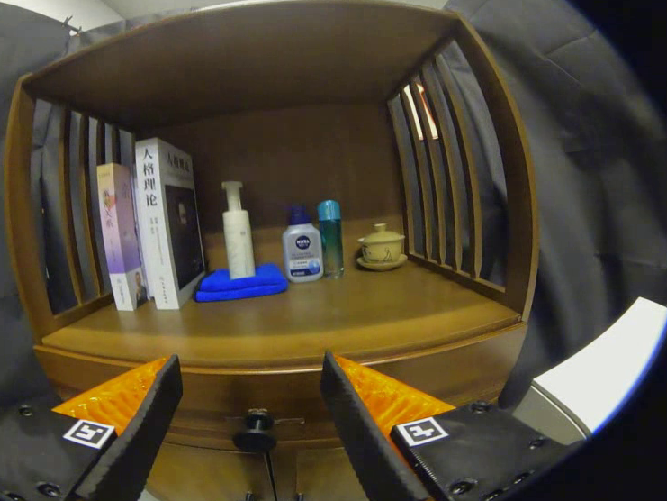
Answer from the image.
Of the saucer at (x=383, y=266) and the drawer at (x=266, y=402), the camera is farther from the saucer.
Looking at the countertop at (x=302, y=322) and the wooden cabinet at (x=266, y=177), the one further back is the wooden cabinet.
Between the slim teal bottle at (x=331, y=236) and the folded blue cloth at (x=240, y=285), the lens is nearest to the folded blue cloth.
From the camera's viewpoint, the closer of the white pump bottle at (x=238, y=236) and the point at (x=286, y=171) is the white pump bottle at (x=238, y=236).
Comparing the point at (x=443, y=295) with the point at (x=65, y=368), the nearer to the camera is the point at (x=65, y=368).
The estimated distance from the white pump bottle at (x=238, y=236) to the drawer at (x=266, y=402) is 11.9 inches.
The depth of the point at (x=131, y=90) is 11.6 inches.
